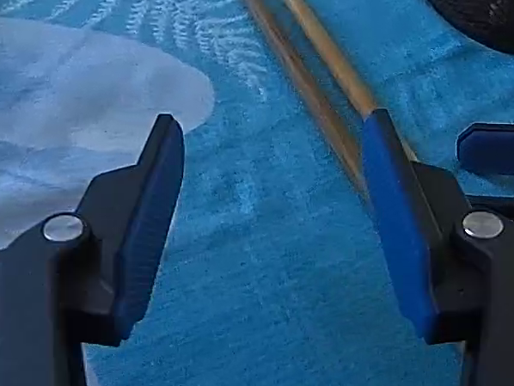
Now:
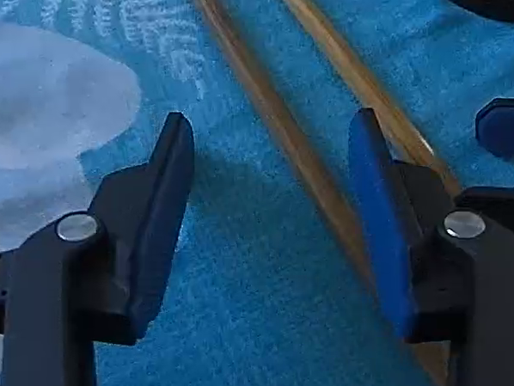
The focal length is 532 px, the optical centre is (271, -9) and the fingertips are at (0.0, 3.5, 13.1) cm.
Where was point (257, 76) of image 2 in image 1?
[312, 85]
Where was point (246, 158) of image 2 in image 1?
[299, 152]
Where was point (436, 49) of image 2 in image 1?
[454, 73]
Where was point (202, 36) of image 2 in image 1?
[264, 52]
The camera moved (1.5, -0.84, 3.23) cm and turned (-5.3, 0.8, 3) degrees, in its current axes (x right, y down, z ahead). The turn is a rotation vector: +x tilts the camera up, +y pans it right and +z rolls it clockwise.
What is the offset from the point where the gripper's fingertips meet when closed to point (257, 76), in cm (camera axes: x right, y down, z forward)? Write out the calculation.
Same point in image 1: (312, 85)
Lens distortion: small
Corrected for the turn = (312, 85) rotated by (5.3, -0.8, -3) degrees = (308, 33)
Disparity in x = 308 − 257 = 51 px
Pixels from centre = 308 − 271 = 37 px
Depth = (focal length × move right − pixels from centre × move ahead) ÷ disparity = (532 × 1.5 − 37 × 3.23) ÷ 51 = (798 − 119.51) ÷ 51 = 678.49 ÷ 51 = 13.3 cm
Right of the camera = (x − centre x) × depth ÷ focal length = (257 − 271) × 13.3 ÷ 532 = -0.4 cm
Down from the camera = (y − centre y) × depth ÷ focal length = (76 − (-9)) × 13.3 ÷ 532 = 2.1 cm
From the fingertips = (right, down, depth) − fingertips = (-0.4, 2.1, 13.3) − (0.0, 3.5, 13.1) = (-0.4, -1.4, 0.2) cm
Is that point where the fingertips would close? maybe
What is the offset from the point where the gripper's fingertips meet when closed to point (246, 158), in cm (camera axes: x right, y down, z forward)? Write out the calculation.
Same point in image 1: (299, 152)
Lens distortion: small
Corrected for the turn = (299, 152) rotated by (5.3, -0.8, -3) degrees = (298, 98)
Disparity in y = 98 − 158 = -60 px
Pixels from centre = 98 − (-9) = 107 px
Depth = (focal length × move down − pixels from centre × move ahead) ÷ disparity = (532 × (-0.84) − 107 × 3.23) ÷ (-60) = (-446.88 − 345.61) ÷ (-60) = -792.49 ÷ (-60) = 13.2 cm
Right of the camera ≈ -0.7 cm
Down from the camera ≈ 4.3 cm
From the fingertips = (right, down, depth) − fingertips = (-0.7, 4.3, 13.2) − (0.0, 3.5, 13.1) = (-0.7, 0.8, 0.1) cm
Is that point where the fingertips would close? yes
